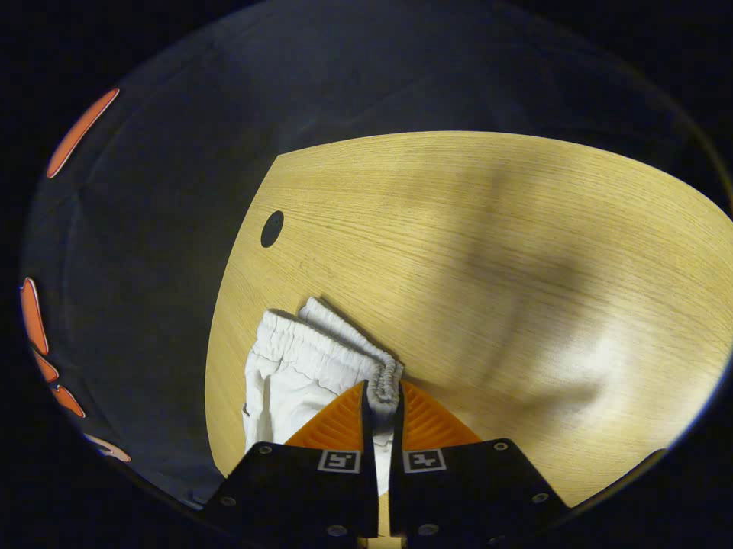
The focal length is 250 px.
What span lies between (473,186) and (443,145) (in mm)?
63

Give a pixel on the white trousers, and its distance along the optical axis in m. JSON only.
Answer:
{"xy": [285, 382], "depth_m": 0.189}

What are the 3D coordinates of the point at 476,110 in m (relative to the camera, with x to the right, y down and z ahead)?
(0.219, -0.387, 0.355)

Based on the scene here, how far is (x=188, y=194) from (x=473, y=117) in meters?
0.549

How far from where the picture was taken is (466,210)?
0.148 meters

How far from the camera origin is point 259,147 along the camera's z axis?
37.7cm

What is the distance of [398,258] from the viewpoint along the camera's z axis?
172 mm

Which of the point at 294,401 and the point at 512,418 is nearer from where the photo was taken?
the point at 512,418

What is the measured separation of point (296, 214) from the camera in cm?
28.7

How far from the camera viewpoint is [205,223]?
36.1 centimetres

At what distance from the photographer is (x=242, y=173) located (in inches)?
14.97

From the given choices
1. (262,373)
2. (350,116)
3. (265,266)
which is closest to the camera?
(262,373)

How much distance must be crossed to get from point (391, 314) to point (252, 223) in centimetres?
33.3

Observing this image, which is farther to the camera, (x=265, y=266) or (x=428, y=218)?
(x=265, y=266)

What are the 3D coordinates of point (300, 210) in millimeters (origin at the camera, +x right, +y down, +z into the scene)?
(-82, -90, 284)

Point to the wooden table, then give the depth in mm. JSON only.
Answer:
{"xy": [499, 252], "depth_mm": 127}

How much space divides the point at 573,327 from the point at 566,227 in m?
0.063

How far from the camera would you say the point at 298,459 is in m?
0.056

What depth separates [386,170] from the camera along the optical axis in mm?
208
